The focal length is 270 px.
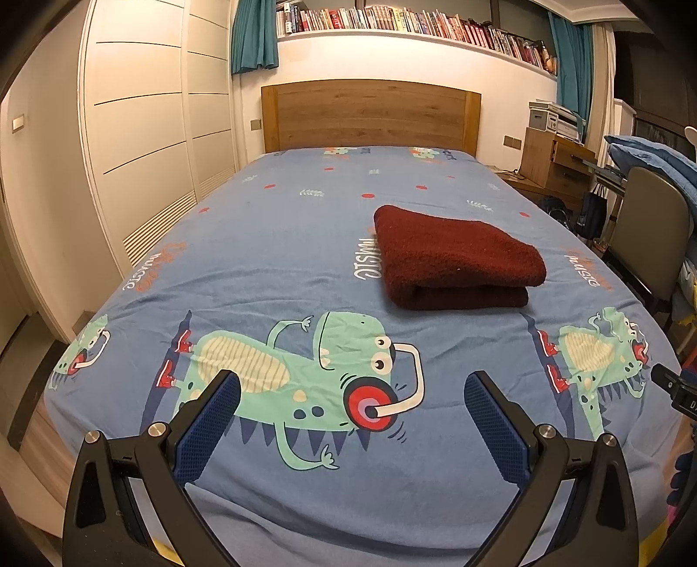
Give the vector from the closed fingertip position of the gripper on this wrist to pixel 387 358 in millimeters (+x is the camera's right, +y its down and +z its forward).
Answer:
(50, 50, 211)

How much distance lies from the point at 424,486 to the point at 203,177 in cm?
182.1

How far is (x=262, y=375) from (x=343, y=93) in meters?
1.938

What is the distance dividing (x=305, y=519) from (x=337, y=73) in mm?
2201

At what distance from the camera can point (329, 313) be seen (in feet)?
1.324

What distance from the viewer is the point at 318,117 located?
1.634 metres

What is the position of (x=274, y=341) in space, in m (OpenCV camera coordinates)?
(-0.107, 0.067, 0.365)

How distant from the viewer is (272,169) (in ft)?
3.981

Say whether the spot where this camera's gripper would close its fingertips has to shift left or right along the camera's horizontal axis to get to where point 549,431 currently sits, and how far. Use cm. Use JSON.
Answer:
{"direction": "right", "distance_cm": 6.5}

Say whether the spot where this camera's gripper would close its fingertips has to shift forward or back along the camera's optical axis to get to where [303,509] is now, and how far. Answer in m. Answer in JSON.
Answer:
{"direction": "forward", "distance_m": 0.063}

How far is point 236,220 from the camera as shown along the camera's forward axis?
0.699m

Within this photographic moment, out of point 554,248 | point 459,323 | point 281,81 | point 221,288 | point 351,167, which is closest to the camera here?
point 459,323

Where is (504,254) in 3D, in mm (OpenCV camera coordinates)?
(261, -66, 396)

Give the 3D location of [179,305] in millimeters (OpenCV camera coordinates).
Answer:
(-317, 22, 427)

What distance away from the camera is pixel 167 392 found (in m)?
0.287

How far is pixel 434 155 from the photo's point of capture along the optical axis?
1.534 metres

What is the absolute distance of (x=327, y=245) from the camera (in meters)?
0.561

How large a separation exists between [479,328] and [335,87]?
1907 mm

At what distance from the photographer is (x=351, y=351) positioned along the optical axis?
1.153ft

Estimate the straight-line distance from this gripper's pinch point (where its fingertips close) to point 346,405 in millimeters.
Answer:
190

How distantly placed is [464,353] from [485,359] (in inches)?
1.32

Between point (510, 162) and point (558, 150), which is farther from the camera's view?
point (510, 162)

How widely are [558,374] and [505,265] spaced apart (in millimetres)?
191

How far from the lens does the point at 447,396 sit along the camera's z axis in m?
0.296

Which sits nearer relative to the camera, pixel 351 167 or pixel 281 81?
pixel 351 167

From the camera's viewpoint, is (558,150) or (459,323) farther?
(558,150)

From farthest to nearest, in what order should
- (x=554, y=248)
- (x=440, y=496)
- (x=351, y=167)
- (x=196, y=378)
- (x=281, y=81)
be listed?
(x=281, y=81) → (x=351, y=167) → (x=554, y=248) → (x=196, y=378) → (x=440, y=496)
